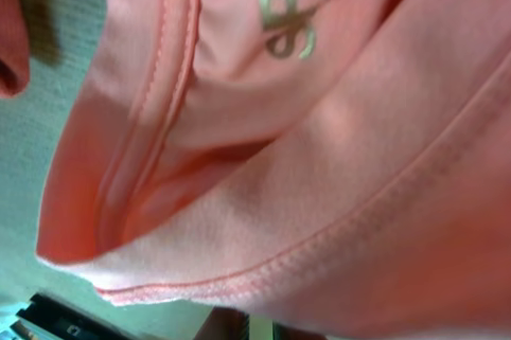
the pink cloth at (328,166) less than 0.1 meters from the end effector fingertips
Yes.
